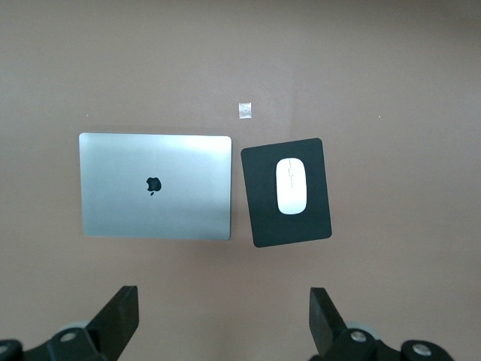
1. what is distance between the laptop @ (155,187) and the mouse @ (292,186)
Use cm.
27.5cm
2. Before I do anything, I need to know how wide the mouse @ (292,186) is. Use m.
0.059m
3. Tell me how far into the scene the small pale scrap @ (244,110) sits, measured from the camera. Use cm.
57.4cm
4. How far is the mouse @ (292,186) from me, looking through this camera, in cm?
58.9cm
